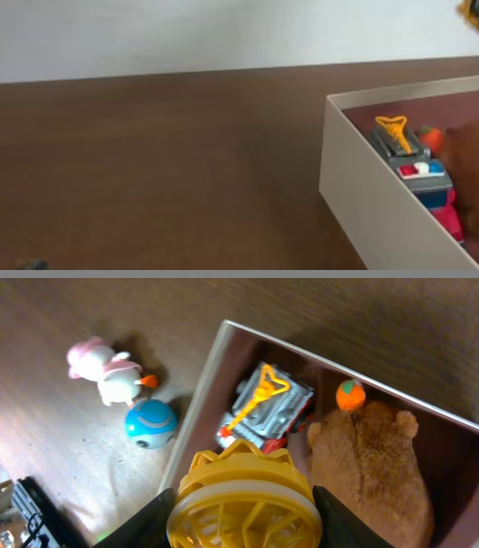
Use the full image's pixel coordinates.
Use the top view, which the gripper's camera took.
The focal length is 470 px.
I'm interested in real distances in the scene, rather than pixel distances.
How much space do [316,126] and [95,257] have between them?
10.19 inches

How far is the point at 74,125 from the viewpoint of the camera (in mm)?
512

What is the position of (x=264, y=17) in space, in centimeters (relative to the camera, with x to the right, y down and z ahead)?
(3.4, -15.2, 60.4)

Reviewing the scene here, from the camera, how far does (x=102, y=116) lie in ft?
1.737

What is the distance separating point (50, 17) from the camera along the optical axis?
1.885 ft

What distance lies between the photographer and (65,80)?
0.611 metres

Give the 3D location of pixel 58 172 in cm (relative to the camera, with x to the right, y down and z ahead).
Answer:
(-16.1, 3.3, 43.9)

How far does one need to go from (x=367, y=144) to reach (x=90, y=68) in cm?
42.4

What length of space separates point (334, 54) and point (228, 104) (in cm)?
18.9

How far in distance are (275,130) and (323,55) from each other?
0.197 meters

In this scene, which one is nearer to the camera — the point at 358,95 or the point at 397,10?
the point at 358,95

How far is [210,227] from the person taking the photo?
36.9 cm

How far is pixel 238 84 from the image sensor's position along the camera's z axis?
23.42 inches

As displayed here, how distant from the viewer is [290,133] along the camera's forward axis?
1.597 feet

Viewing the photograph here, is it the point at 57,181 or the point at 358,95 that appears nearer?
the point at 358,95

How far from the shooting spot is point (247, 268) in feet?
1.090

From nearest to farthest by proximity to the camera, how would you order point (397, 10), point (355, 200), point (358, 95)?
point (355, 200), point (358, 95), point (397, 10)

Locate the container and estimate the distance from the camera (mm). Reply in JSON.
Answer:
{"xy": [391, 217], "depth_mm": 281}
